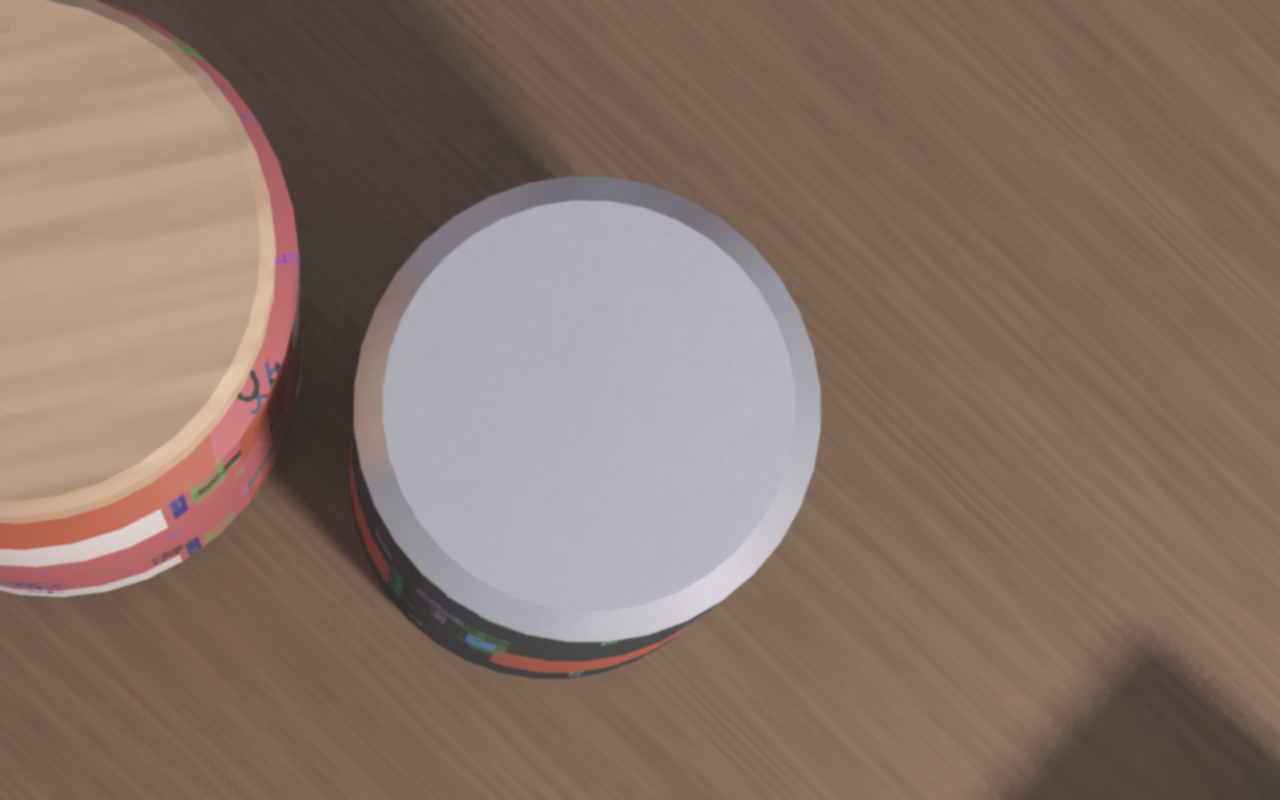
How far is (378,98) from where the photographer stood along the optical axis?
80.6 centimetres

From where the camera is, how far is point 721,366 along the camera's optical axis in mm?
682

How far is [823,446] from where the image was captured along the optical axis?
805 millimetres

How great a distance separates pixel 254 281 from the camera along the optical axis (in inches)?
26.37

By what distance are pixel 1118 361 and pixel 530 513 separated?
0.164m

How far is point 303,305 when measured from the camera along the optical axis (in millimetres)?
802

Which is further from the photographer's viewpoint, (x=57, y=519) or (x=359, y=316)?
(x=359, y=316)

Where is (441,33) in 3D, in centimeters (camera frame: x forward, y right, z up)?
(80.8, -3.3, 6.1)

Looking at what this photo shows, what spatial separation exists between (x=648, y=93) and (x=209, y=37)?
0.073m

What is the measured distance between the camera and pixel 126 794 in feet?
2.598

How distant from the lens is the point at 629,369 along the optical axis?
2.236ft

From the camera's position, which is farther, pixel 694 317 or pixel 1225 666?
pixel 1225 666

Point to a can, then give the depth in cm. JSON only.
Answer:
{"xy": [578, 425], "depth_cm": 68.0}

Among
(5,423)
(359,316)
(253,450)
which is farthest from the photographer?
(359,316)

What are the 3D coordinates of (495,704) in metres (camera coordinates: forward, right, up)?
(0.797, -0.024, -0.050)

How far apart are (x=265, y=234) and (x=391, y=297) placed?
0.073 feet

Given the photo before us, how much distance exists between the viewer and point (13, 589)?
0.775 meters

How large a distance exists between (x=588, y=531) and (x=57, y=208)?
86 mm
